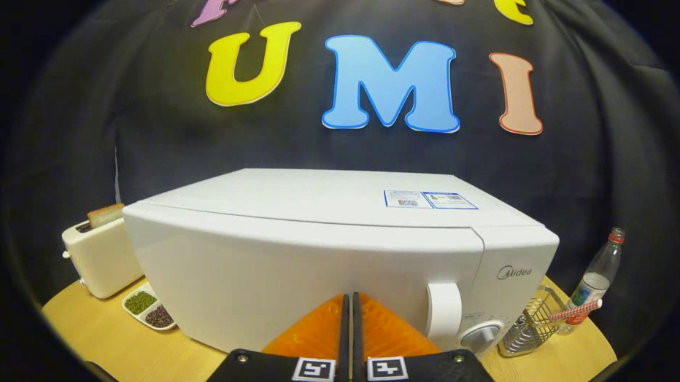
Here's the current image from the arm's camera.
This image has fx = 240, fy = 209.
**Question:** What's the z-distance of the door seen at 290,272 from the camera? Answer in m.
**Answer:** It's 0.135 m away.

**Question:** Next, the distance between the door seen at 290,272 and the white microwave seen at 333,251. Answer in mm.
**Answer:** Looks like 34 mm.

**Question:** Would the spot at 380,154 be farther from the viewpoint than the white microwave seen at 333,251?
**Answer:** yes

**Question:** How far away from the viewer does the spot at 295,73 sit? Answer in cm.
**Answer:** It's about 55.6 cm away.

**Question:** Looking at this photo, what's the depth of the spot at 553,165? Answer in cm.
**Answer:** About 47.8 cm from the camera.

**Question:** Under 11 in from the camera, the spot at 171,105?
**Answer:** no

